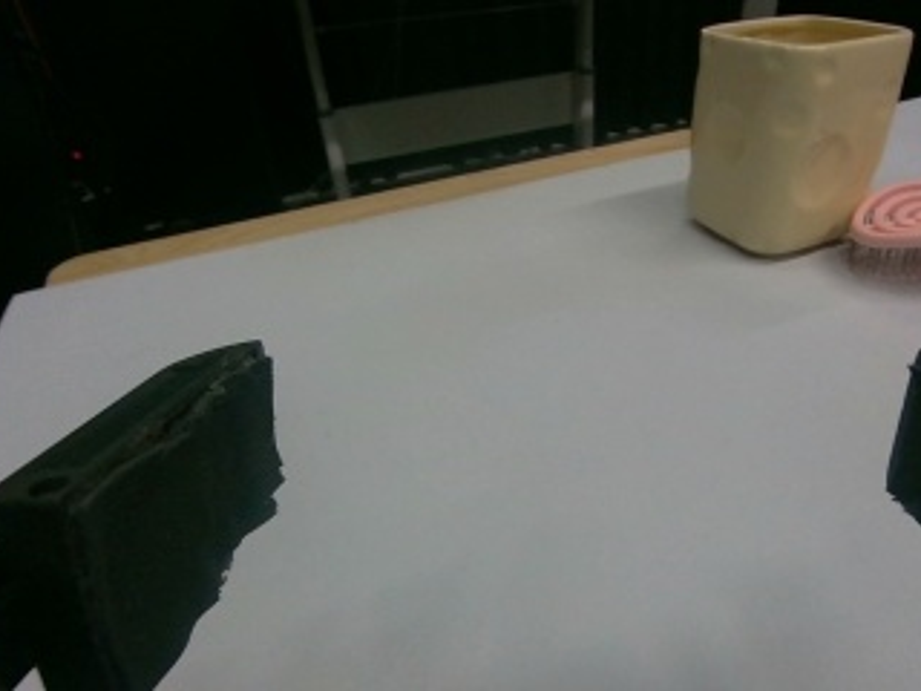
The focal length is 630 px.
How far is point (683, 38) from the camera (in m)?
2.268
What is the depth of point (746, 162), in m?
0.326
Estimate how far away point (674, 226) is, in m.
0.395
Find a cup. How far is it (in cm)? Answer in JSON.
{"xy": [801, 73], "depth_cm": 28.9}
